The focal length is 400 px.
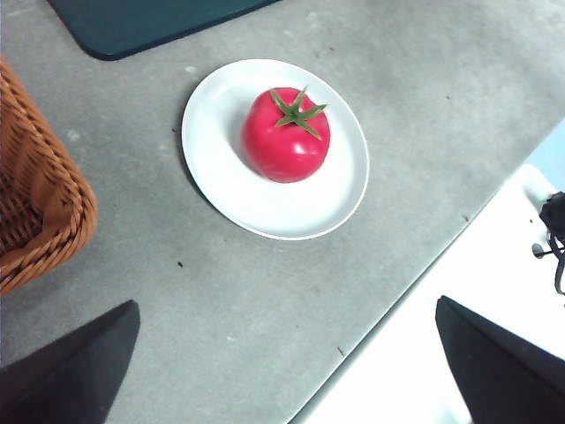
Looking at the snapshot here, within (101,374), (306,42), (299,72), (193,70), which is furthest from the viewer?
(306,42)

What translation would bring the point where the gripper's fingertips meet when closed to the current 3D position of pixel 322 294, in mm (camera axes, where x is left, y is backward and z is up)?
(-30, -247, -46)

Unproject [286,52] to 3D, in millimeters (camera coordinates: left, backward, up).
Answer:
(3, -443, 176)

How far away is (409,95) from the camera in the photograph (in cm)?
49.4

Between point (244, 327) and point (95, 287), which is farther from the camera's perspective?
point (244, 327)

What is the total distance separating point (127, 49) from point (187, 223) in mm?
169

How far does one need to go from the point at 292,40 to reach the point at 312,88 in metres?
0.071

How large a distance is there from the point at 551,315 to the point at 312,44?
0.419m

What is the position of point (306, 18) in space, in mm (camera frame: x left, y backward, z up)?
(-21, -470, 227)

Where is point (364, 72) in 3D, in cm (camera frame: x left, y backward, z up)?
(-8.9, -47.7, 16.6)

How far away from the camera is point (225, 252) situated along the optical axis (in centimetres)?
34.8

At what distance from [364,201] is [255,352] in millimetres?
187

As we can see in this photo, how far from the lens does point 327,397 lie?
0.342 metres

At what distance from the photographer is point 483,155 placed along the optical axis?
509mm

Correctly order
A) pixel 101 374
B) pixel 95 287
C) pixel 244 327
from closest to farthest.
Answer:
pixel 101 374 < pixel 95 287 < pixel 244 327

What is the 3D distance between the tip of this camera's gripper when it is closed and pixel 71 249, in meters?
0.190

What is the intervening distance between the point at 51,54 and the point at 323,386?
0.367 meters

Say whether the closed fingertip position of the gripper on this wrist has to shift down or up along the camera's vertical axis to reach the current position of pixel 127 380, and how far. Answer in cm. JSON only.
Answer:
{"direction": "down", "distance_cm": 9.2}

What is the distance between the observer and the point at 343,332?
36.6 centimetres

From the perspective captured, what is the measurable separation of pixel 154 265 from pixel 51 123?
14.3cm

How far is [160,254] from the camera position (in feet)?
1.073

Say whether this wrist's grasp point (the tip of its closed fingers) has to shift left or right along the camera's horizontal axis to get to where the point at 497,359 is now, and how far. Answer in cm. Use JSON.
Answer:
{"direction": "right", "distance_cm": 4.6}

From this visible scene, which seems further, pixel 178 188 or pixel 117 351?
pixel 178 188

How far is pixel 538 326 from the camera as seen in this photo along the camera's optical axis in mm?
455

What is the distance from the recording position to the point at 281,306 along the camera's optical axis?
13.85 inches

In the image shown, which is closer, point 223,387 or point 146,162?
point 223,387

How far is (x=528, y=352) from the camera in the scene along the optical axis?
0.087 metres
